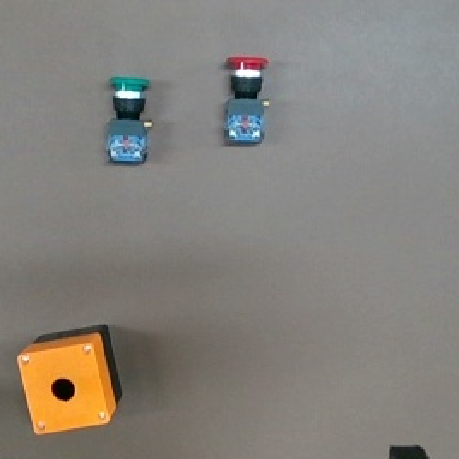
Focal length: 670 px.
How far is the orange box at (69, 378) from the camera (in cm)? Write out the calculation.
Actual size ≈ 8.9 cm
Opposite edges: (60, 333), (80, 427)
Apparent size = √((80 − 60)² + (427 − 333)²) = 96 px
Distance = focal length × actual size / apparent size = 670 × 8.9 / 96 = 62.1 cm
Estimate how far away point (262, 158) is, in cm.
63.7
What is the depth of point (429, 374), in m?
0.660
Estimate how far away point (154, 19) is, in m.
0.623
